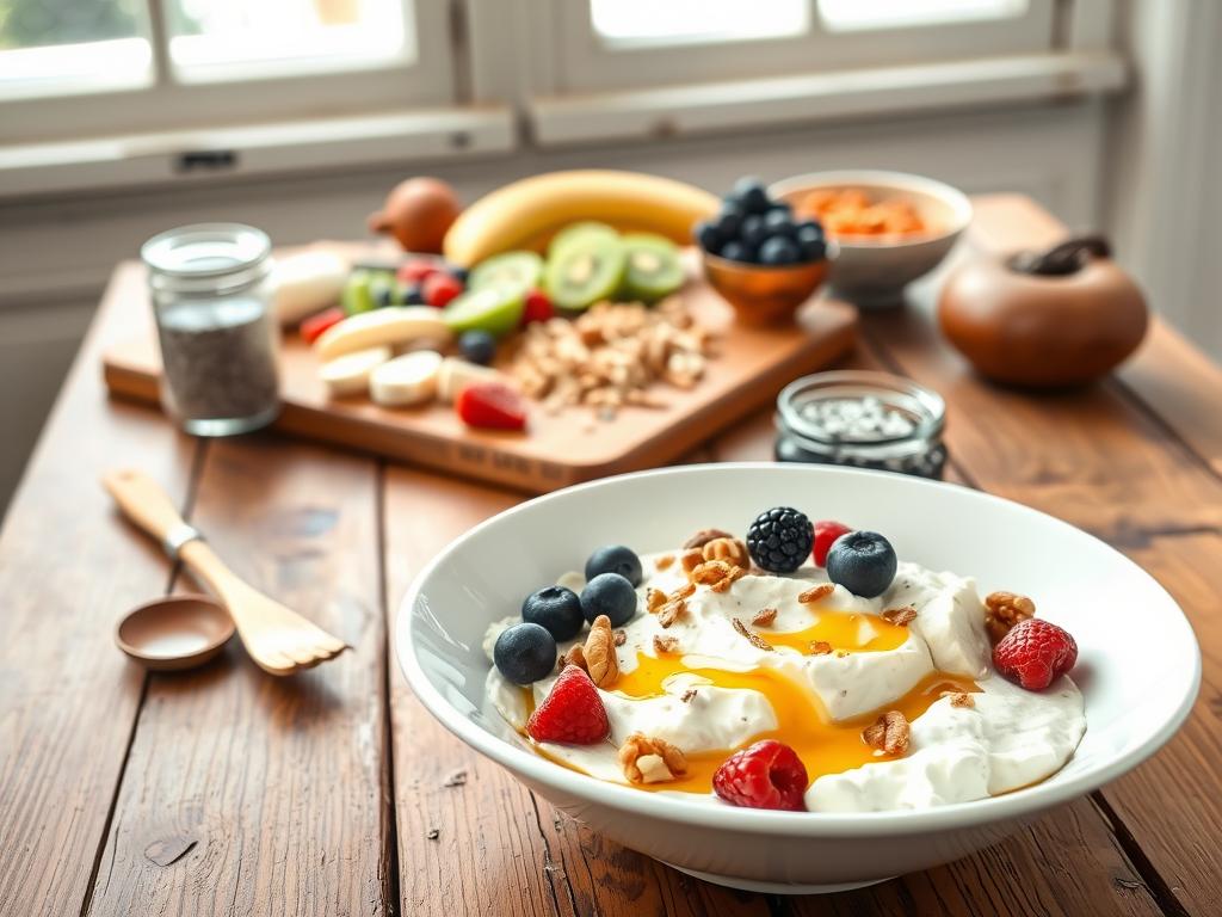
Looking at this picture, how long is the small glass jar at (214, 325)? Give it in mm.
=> 84 mm
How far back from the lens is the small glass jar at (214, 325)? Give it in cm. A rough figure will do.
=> 80 cm
